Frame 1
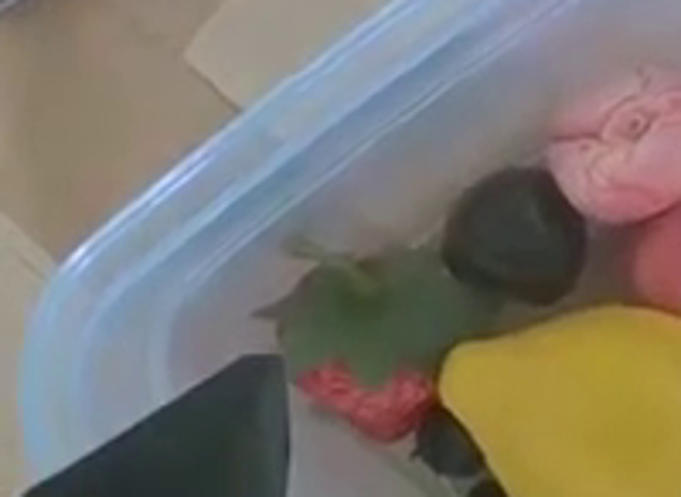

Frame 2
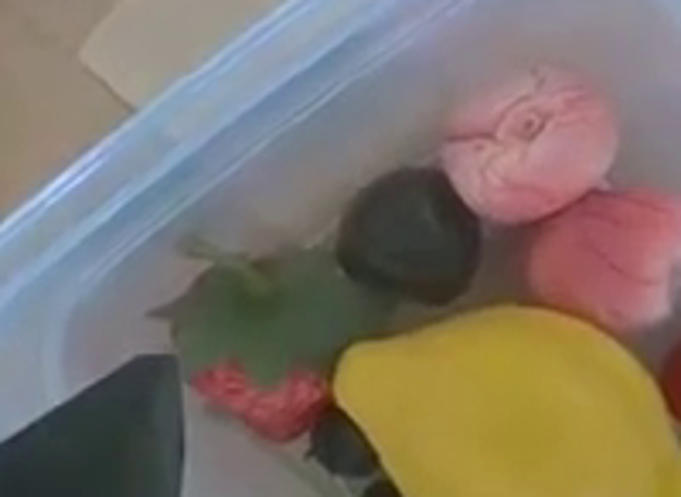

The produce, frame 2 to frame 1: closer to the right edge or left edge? right edge
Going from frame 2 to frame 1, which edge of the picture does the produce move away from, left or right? left
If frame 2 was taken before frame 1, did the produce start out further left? yes
